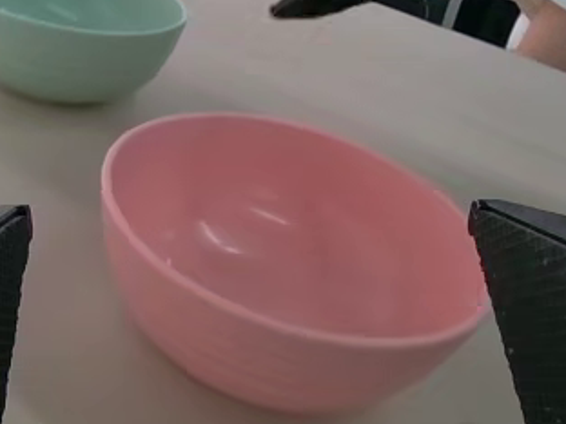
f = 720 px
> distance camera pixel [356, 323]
0.280 m
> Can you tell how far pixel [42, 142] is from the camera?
0.344 m
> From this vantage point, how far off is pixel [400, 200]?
0.298 m
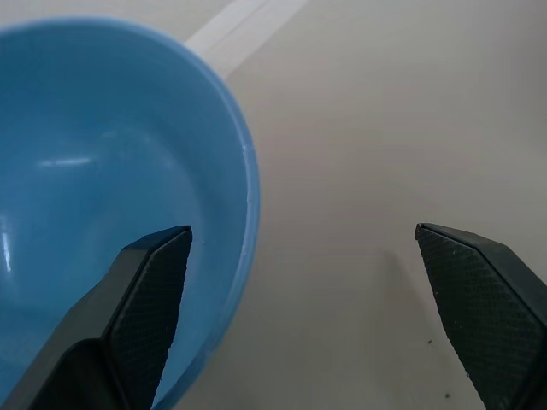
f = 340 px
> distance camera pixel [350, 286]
0.120 m
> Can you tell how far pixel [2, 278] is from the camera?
0.126 m
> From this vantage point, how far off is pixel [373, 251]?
0.126 m
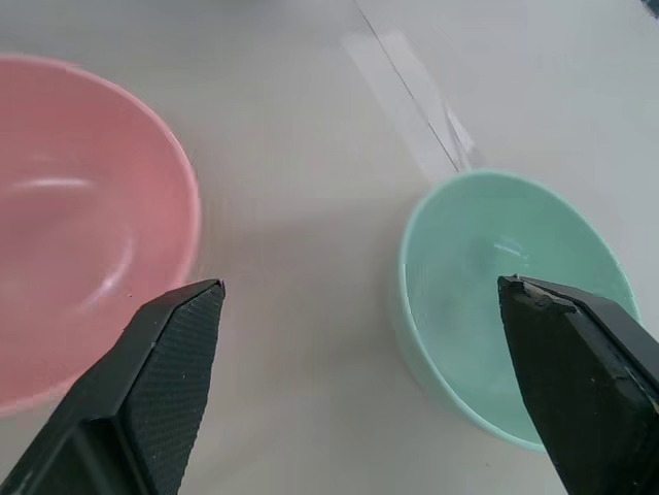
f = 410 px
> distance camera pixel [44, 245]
0.189 m
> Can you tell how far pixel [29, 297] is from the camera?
0.182 m
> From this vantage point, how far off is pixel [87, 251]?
0.196 m
